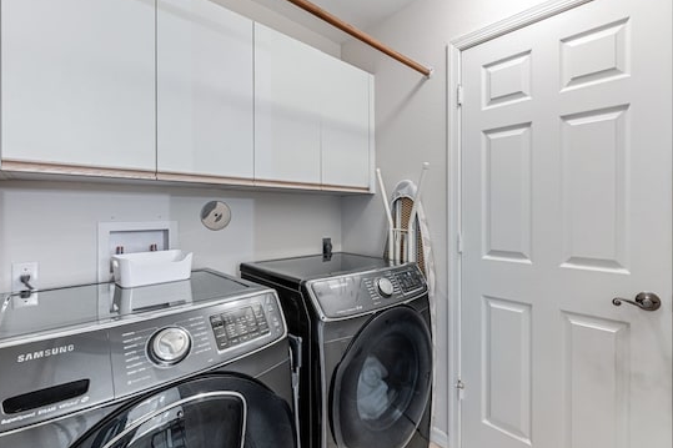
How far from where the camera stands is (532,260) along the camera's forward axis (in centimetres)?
145

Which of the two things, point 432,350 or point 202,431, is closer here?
point 202,431

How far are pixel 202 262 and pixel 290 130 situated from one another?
32.2 inches

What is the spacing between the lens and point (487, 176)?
1595 mm

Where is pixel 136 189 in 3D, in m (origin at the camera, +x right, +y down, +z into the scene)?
(-0.91, -0.16, 1.60)

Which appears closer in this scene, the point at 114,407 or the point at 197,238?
the point at 114,407

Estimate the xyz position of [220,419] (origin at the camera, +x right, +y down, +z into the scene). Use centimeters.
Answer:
(-32, 55, 97)

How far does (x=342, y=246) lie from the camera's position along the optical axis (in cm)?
236

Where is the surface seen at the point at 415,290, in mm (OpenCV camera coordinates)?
(385, 317, 1581)

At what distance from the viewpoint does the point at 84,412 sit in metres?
0.78

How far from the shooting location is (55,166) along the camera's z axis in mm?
1153

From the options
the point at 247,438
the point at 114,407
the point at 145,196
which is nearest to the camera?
the point at 114,407

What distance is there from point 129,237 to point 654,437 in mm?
2250

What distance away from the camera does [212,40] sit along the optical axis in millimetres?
1437

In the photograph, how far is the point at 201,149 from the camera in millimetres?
1428

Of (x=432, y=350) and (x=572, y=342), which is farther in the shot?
(x=432, y=350)

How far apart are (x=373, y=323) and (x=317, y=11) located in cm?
128

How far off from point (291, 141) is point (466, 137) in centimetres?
90

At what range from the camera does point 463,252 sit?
1.70m

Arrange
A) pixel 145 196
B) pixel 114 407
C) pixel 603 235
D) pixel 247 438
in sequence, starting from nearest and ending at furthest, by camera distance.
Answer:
pixel 114 407
pixel 247 438
pixel 603 235
pixel 145 196

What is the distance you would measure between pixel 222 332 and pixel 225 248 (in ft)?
2.93

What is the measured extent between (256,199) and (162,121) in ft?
2.37

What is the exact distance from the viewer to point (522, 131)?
146 centimetres
